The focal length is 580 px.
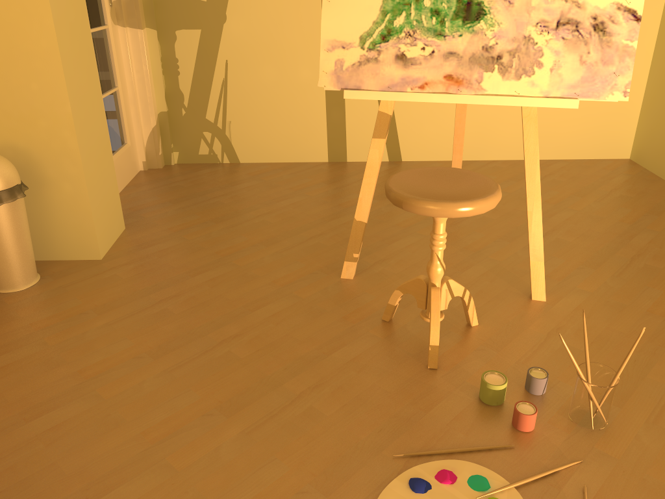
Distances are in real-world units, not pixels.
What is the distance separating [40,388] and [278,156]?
91.9 inches

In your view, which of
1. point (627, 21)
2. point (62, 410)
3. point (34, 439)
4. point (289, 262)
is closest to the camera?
point (34, 439)

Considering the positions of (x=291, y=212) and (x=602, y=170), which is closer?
(x=291, y=212)

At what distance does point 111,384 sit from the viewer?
5.73 ft

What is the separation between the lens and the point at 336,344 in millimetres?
1934

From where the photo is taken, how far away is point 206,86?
3563 millimetres

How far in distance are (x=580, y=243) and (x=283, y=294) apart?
1.40m

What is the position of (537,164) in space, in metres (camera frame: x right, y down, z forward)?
(0.73, -0.30, 2.06)

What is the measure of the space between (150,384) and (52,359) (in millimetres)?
376

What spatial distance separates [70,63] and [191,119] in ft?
4.70

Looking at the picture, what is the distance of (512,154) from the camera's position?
3.79m

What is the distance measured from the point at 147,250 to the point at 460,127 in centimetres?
158

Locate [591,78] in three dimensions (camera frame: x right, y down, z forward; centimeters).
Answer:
(85, -56, 190)

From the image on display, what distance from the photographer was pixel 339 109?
3.64 meters

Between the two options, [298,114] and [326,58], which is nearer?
[326,58]

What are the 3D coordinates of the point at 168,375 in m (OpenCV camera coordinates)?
(-0.51, 0.39, 1.79)

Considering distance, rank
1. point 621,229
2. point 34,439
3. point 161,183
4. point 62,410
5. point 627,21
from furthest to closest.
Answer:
point 161,183 > point 621,229 > point 627,21 > point 62,410 > point 34,439

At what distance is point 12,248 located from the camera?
2.20 meters

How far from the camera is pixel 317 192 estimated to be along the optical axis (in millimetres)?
3262

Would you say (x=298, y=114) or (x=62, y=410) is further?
(x=298, y=114)

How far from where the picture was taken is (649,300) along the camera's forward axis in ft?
7.14

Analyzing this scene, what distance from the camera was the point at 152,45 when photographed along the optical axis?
3.43 metres

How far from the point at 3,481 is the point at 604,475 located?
58.4 inches
